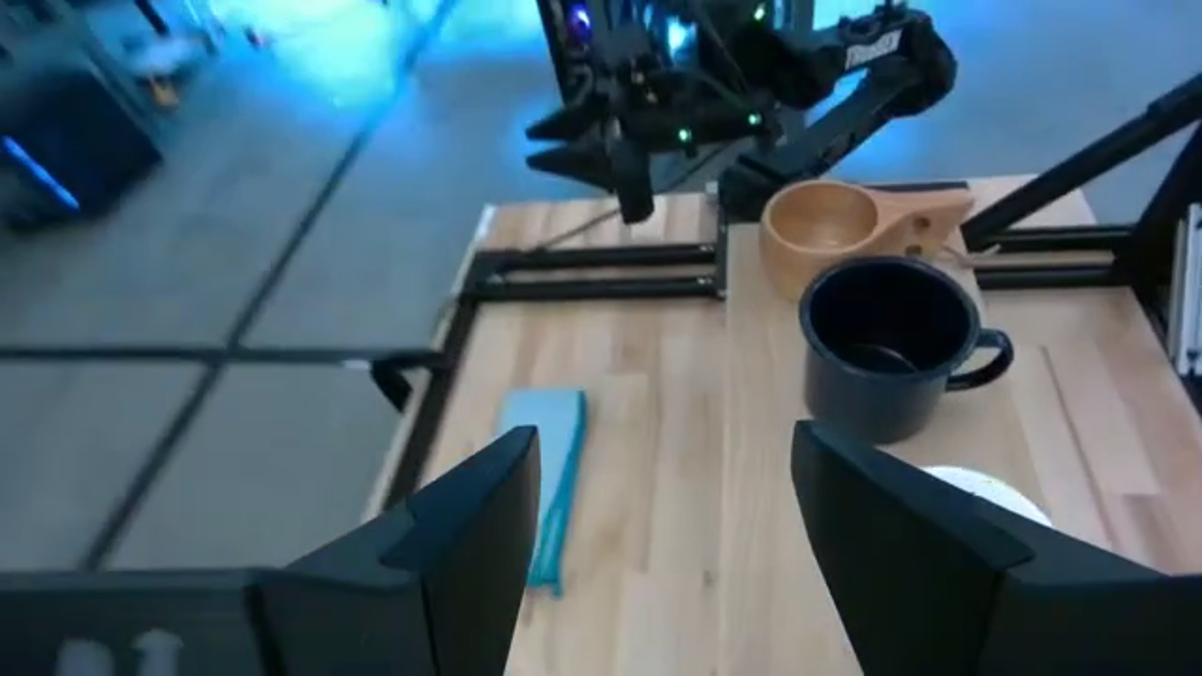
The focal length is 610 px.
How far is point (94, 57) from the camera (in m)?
2.756
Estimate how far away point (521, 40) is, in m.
3.065
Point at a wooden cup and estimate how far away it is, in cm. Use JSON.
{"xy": [832, 222], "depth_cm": 49.6}
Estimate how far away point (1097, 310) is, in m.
0.605
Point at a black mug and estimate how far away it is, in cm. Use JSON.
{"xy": [891, 320], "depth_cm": 41.1}
